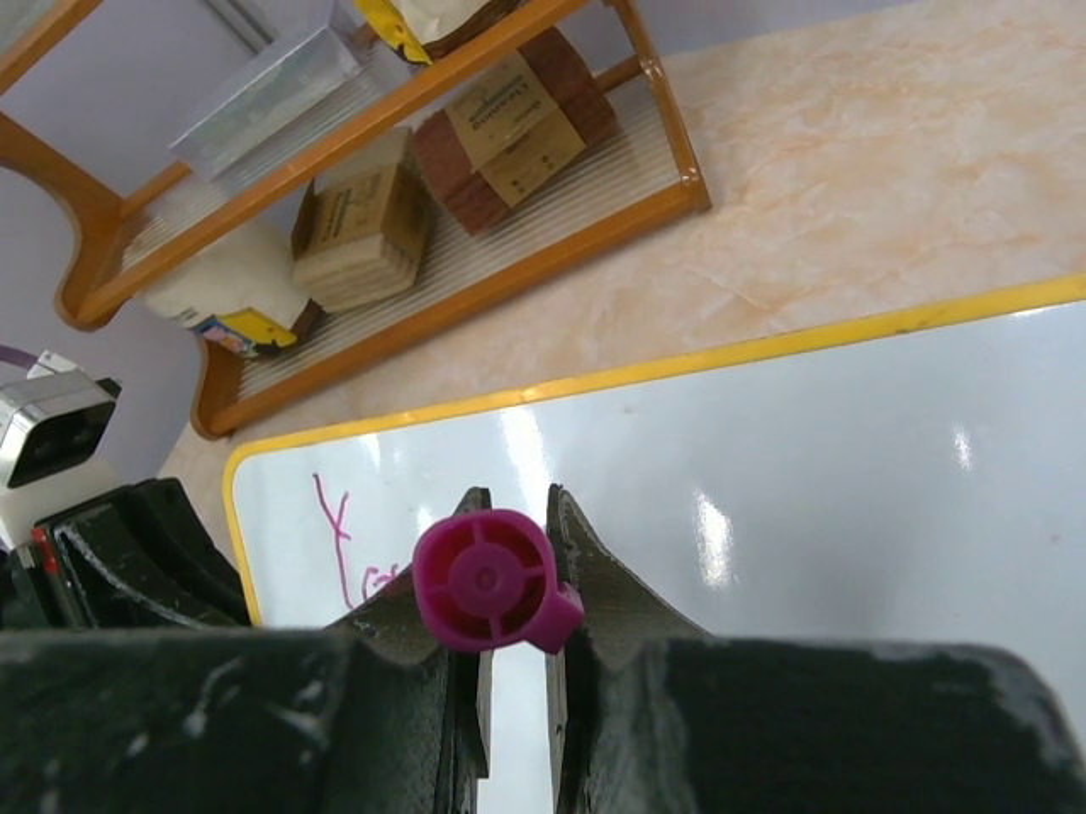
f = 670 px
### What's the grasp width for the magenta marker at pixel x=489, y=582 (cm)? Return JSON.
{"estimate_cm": 1.7}

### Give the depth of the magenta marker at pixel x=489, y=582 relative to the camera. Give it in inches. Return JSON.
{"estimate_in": 3.0}

